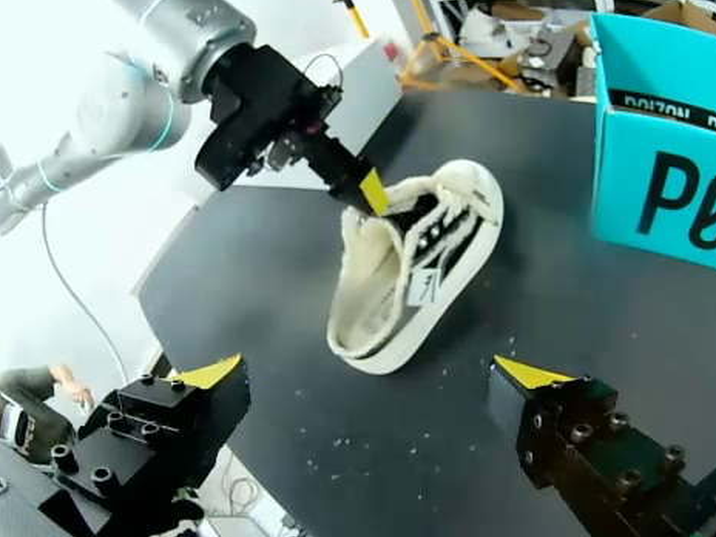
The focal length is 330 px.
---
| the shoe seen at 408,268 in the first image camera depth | 26.1 cm |
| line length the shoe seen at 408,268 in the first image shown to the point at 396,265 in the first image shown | 5.9 cm |
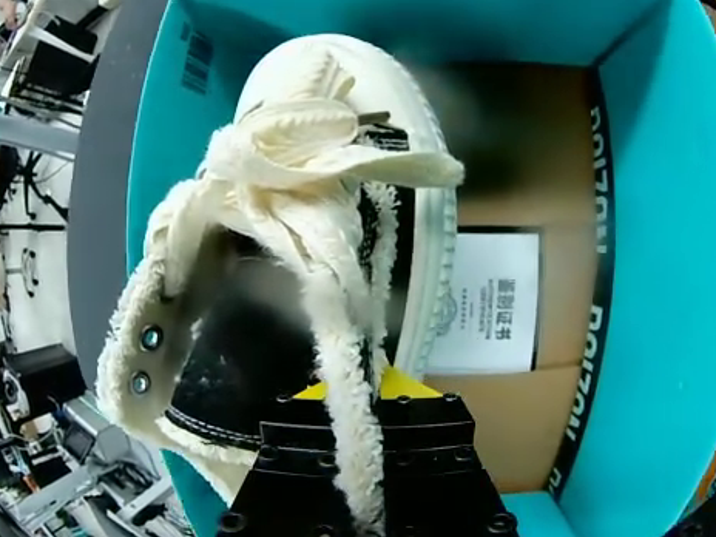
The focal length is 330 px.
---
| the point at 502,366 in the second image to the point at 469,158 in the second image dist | 16.4 cm |
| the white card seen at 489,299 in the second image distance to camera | 23.2 cm |
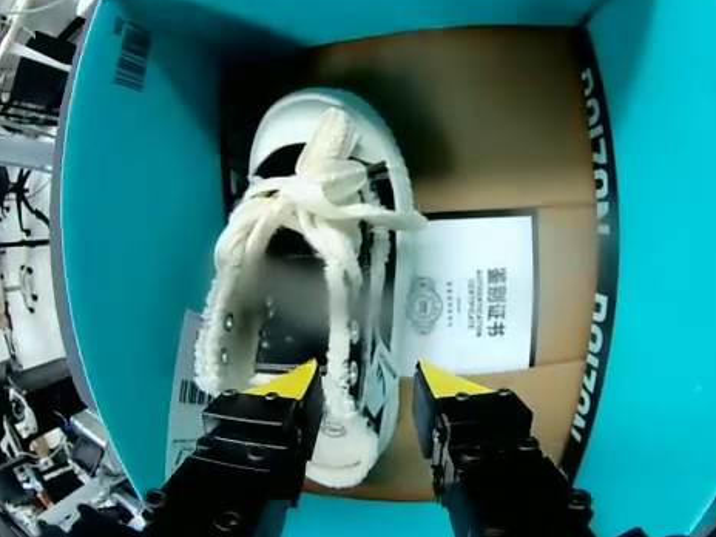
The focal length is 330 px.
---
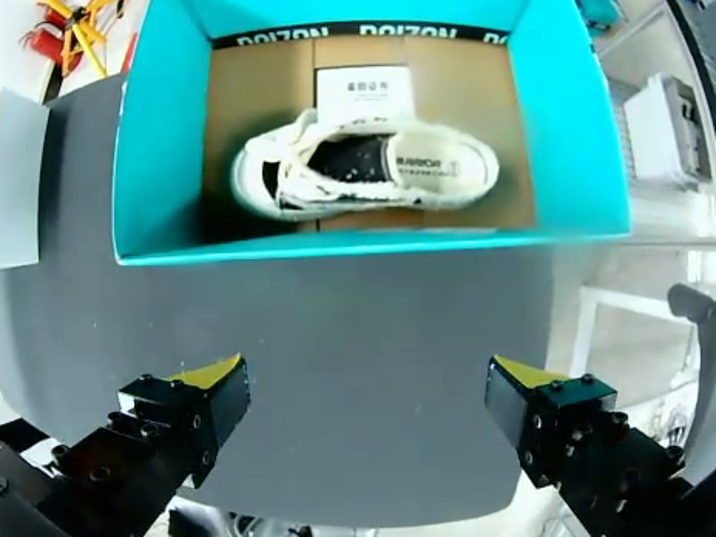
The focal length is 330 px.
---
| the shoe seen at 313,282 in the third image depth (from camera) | 15.8 cm |
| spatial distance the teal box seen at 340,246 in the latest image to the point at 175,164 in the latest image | 21.5 cm |
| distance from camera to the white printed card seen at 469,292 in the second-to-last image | 21.0 cm |
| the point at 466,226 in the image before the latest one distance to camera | 20.5 cm |
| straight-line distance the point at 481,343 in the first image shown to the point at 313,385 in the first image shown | 17.9 cm |
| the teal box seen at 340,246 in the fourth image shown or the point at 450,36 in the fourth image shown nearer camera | the teal box seen at 340,246 in the fourth image shown |
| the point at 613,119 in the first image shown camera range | 16.5 cm |
